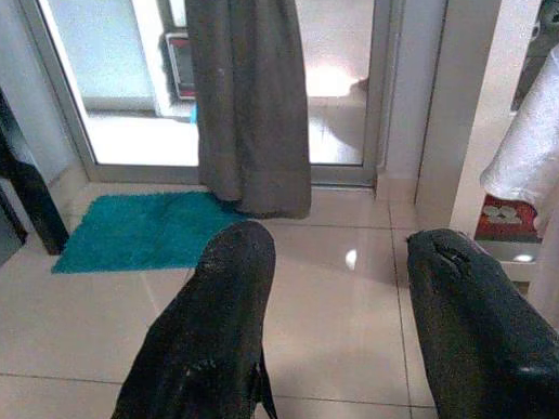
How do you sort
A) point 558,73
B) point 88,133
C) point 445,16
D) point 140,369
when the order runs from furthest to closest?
point 88,133, point 445,16, point 558,73, point 140,369

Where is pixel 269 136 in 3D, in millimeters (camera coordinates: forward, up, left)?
(1093, 178, 24)

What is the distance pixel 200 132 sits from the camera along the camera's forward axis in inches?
44.81

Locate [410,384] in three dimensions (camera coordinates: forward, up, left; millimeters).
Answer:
(884, -361, -268)

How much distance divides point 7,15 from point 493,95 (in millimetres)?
1177

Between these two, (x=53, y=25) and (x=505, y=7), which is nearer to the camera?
(x=505, y=7)

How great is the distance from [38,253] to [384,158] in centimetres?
102.7

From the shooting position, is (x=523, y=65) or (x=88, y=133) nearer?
(x=523, y=65)

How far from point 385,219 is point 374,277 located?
0.237m

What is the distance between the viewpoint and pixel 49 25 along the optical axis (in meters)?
1.233

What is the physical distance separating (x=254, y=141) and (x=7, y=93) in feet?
2.136

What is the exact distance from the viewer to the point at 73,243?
4.240 ft

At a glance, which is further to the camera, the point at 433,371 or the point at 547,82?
the point at 547,82

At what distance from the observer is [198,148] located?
3.900 ft

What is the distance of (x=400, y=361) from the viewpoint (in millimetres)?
927

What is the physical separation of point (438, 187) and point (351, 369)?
1.527ft

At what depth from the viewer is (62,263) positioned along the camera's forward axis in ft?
4.048

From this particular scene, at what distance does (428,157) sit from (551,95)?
0.784m

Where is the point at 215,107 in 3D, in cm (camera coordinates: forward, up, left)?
(106.5, 24.3, 15.3)

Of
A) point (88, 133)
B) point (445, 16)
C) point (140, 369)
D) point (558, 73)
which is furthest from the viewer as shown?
point (88, 133)

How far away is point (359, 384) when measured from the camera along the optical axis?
0.892 metres

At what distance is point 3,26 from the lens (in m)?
1.153

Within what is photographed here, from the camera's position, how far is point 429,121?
1.142 meters
